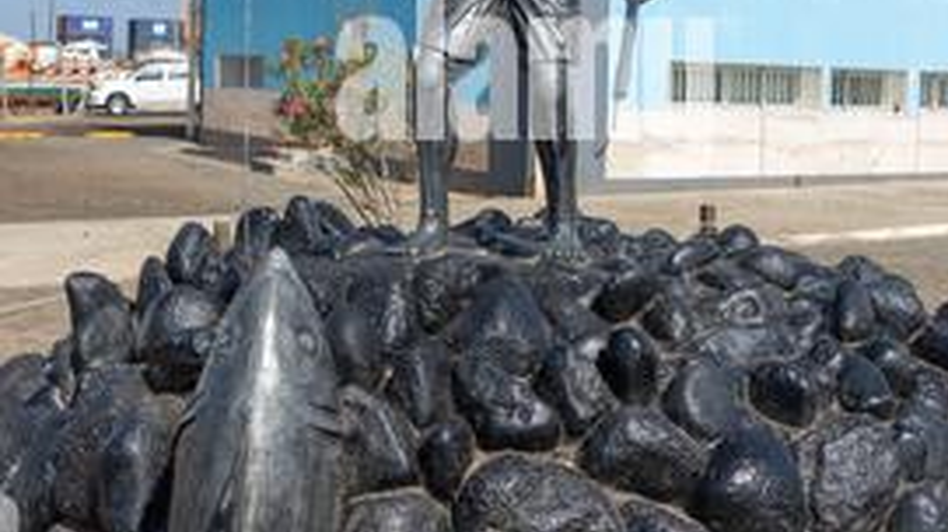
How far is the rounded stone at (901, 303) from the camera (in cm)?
452.0
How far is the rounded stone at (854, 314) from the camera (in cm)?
433.2
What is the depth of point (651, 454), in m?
3.570
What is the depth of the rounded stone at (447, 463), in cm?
355.6
